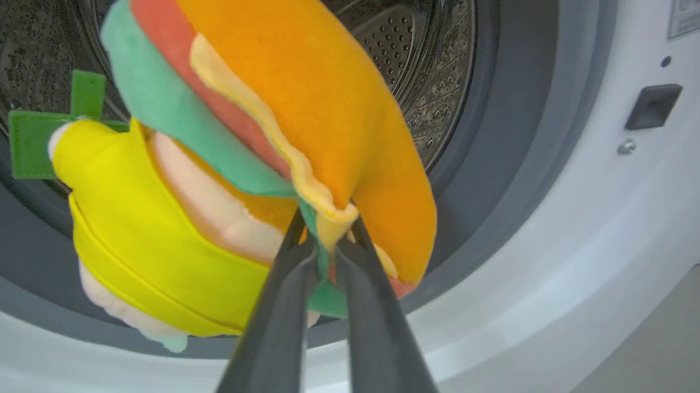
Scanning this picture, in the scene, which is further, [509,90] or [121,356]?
[121,356]

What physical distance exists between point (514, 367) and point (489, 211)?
0.538 ft

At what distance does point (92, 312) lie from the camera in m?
0.176

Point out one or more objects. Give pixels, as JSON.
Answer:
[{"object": "plush toy", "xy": [287, 133]}, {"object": "steel drum", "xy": [436, 65]}]

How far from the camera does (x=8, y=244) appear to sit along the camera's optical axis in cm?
14.9

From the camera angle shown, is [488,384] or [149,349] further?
[488,384]

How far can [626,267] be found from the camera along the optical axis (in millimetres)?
192

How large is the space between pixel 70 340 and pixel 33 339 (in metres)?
0.023

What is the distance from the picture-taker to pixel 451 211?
0.674 ft

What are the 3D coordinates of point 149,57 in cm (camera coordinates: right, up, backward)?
(-5.6, 3.9, -7.9)

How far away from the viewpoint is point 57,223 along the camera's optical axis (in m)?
0.186

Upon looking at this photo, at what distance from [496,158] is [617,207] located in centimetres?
7.9

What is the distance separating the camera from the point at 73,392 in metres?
0.208

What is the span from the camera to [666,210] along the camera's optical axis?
0.174 m

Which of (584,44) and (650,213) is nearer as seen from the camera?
(584,44)

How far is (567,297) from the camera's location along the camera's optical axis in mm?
214

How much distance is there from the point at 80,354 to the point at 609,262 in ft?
1.186

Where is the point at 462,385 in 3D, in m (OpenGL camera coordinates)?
(0.094, -0.160, -0.262)
